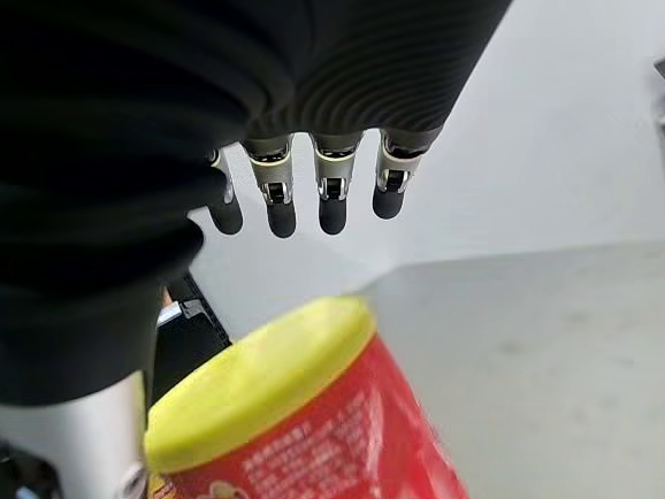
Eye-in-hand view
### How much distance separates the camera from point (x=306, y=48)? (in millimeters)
It's roughly 61 millimeters from the lens.

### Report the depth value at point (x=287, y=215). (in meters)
I'd estimate 0.178 meters.

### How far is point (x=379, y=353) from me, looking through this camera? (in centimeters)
That's 10.6 centimeters.

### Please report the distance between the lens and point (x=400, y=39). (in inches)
Roughly 2.5 inches.

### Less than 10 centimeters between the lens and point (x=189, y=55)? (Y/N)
Y

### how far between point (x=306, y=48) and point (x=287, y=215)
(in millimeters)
Just about 120 millimeters.

